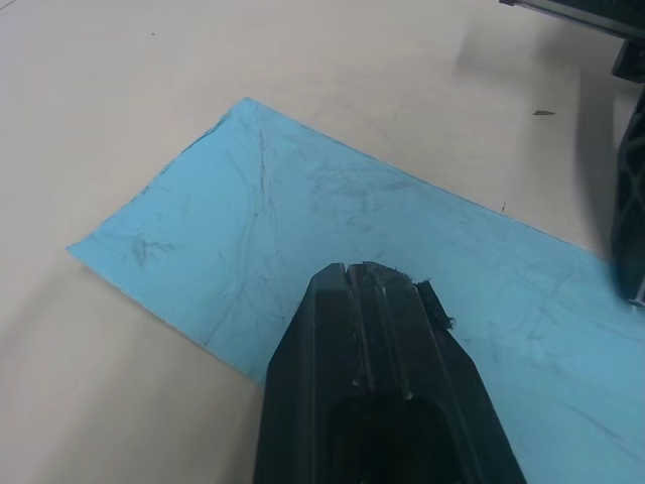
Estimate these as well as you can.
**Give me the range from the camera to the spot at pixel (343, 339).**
6.4 cm

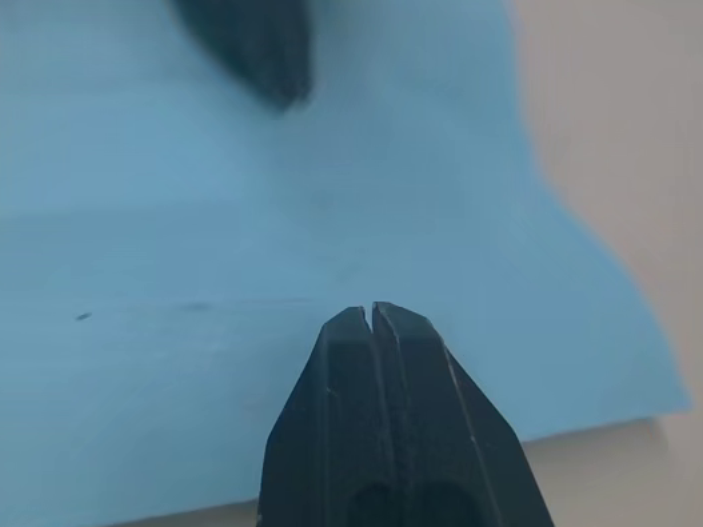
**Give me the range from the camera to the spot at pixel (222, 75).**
13.5 cm

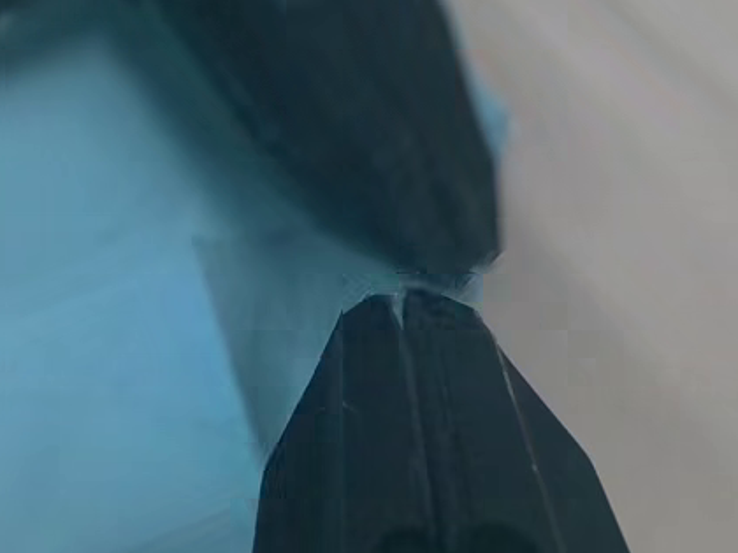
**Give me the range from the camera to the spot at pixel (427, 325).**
8.0 cm

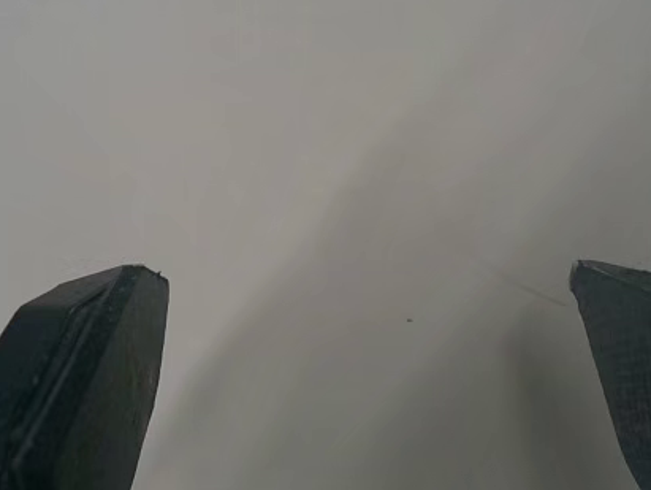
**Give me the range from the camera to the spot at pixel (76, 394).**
6.2 cm

